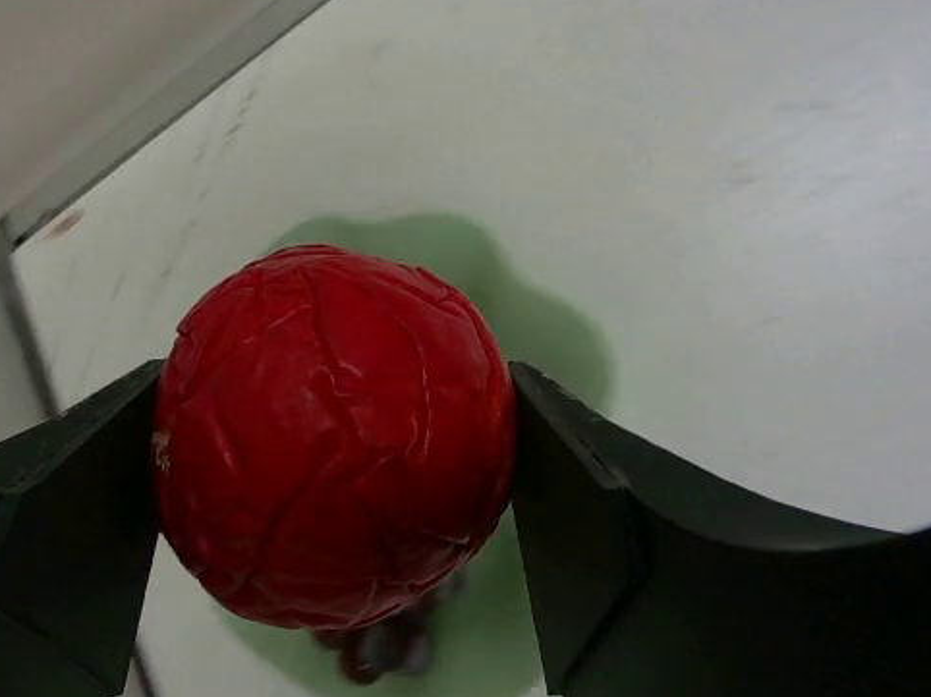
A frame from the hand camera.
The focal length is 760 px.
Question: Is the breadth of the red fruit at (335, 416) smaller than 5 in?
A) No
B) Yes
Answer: B

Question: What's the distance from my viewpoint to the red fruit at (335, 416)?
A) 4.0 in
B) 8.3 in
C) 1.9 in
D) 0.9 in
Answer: A

